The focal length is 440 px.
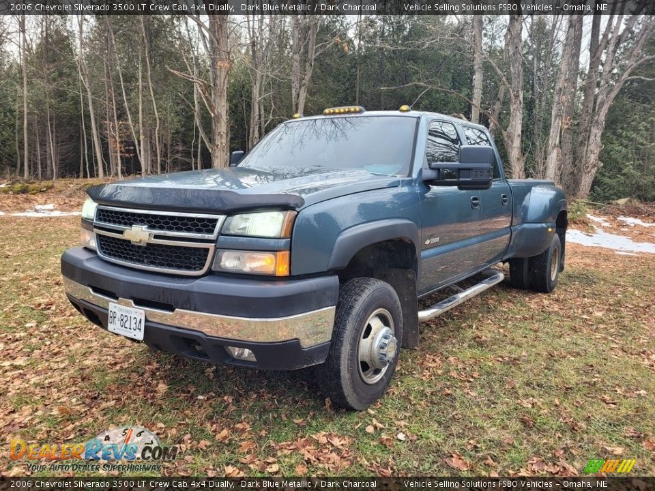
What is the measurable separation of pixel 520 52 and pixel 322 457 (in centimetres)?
1359

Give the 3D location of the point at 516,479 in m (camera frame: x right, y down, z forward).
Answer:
(0.97, 1.20, 2.25)

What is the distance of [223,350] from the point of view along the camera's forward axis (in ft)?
7.39

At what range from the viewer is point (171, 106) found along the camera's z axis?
25625 mm

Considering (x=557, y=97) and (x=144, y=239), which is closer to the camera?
(x=144, y=239)

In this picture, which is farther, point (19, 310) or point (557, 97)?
point (557, 97)

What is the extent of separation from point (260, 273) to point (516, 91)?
13183mm

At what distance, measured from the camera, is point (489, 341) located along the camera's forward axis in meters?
4.02

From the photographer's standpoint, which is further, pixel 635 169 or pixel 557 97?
pixel 635 169

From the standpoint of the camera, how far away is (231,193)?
7.23ft

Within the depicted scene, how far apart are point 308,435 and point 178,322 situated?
1008 mm

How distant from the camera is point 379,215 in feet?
8.89

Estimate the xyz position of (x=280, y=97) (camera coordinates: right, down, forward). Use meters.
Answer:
(-2.89, -9.18, 27.11)

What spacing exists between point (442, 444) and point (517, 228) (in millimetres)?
3107

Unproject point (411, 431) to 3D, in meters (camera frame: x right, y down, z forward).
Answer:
(0.50, 1.11, 2.61)

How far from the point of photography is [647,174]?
68.8 feet

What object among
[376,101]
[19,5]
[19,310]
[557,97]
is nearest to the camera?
[19,310]

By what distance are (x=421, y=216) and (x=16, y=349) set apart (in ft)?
11.4

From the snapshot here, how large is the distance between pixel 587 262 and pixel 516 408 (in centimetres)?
624

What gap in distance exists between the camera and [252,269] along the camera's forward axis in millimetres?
2172

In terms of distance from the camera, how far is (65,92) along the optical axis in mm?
29031

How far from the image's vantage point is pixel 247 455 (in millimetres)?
2359

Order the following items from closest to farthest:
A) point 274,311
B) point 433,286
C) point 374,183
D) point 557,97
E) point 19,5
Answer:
point 274,311 < point 374,183 < point 433,286 < point 557,97 < point 19,5
